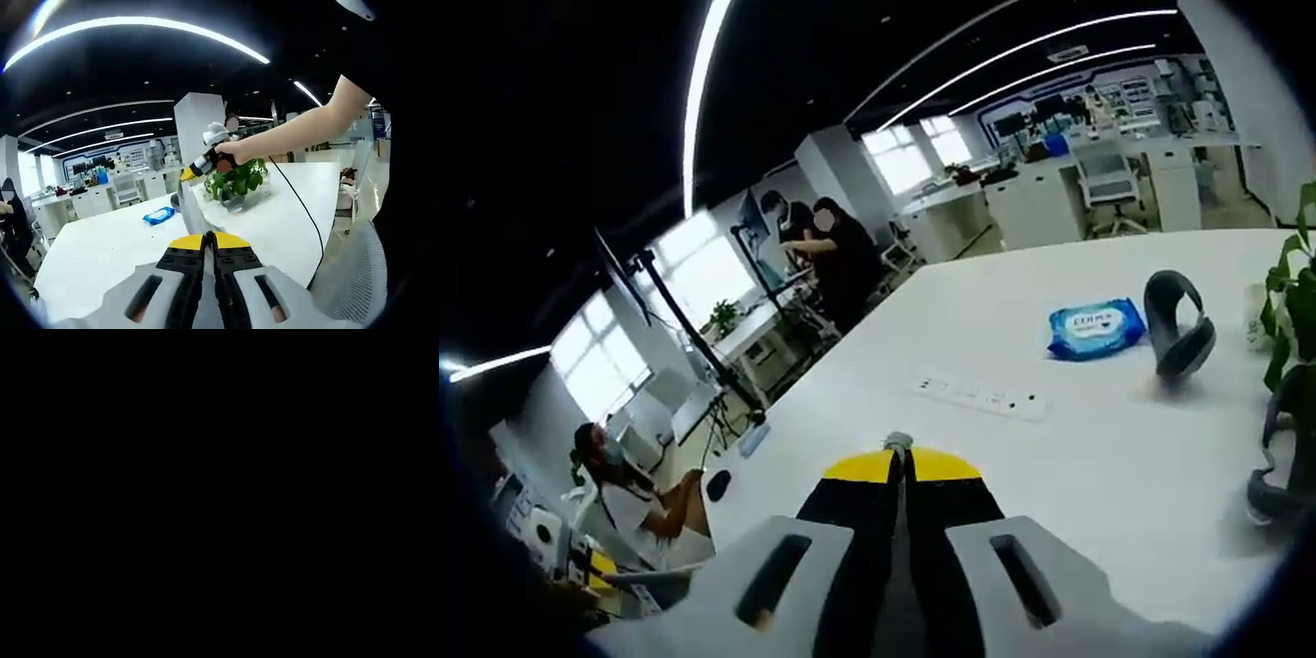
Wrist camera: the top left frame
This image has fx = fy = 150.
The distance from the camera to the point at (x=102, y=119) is 139.1 inches.
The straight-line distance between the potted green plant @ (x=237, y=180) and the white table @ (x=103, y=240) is 31.0 inches.
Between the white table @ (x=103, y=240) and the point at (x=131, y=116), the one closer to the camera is the white table @ (x=103, y=240).
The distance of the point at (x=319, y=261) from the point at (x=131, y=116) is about 216.3 inches.
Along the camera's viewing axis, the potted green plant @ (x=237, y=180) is 30.2 inches out.
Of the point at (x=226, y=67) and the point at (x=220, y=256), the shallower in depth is the point at (x=220, y=256).
